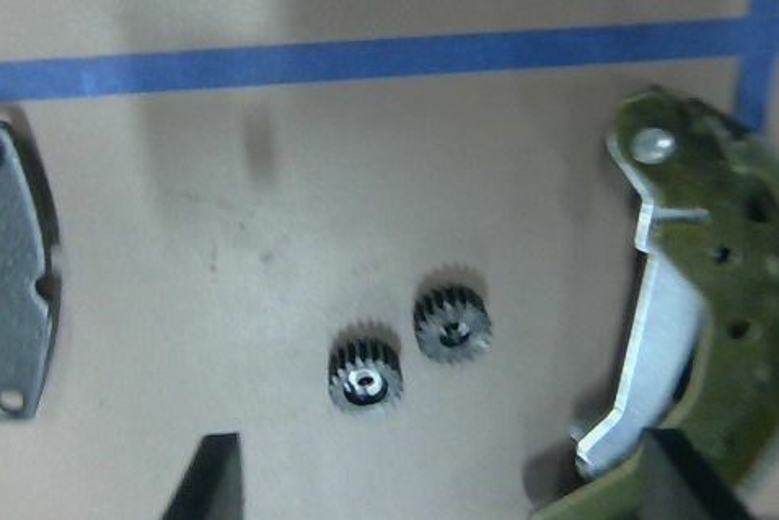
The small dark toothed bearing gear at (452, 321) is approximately 2.2 centimetres in width.
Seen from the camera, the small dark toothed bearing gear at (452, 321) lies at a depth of 22.2 centimetres.
